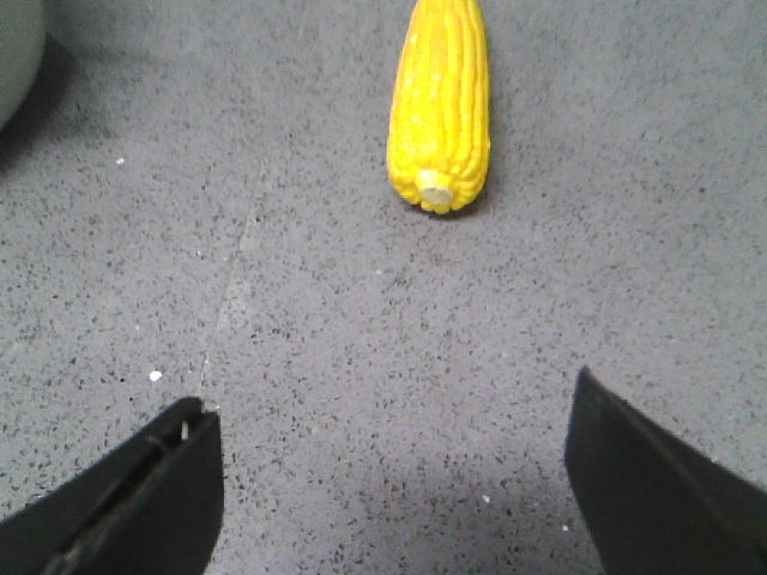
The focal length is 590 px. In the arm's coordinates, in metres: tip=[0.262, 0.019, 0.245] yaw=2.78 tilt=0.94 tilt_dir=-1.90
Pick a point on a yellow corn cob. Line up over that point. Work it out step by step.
Yellow corn cob: pixel (438, 155)
Spot straight below the gripper: (408, 547)
Offset right in the picture ≈ 0.020 m
Offset up in the picture ≈ 0.159 m
Picture right, in the arm's axes = (cos(yaw), sin(yaw)) = (cos(2.78), sin(2.78)) = (-0.935, 0.354)
Picture up, in the arm's axes = (-sin(yaw), cos(yaw)) = (-0.354, -0.935)
Move = offset right * picture right + offset up * picture up = 0.020 * (-0.935, 0.354) + 0.159 * (-0.354, -0.935) = (-0.075, -0.142) m
New position = tip + move = (0.262, 0.019) + (-0.075, -0.142) = (0.187, -0.123) m
Length of the move = sqrt((-0.075)^2 + (-0.142)^2) = 0.161 m
Lined up to begin with (within 0.02 m)? 0.161 >= 0.02, so no
